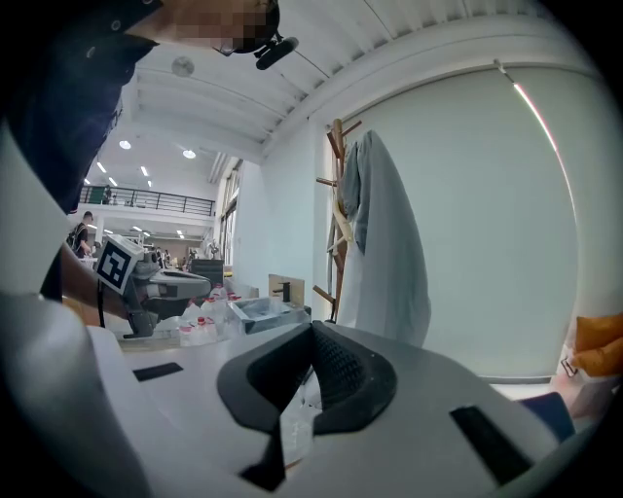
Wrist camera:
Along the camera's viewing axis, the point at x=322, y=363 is 9.0cm out.
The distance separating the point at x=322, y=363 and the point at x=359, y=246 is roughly 18.7cm.
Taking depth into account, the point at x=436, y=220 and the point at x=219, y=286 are 240.9cm apart.
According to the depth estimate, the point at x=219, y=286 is 181.2cm from the camera.
